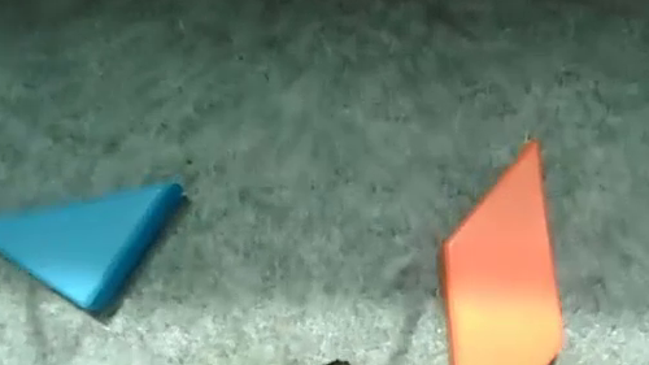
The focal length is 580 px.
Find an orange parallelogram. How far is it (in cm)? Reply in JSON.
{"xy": [504, 300], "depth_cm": 13.4}
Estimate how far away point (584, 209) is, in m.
0.15
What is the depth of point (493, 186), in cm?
14.0
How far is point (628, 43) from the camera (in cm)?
15.6
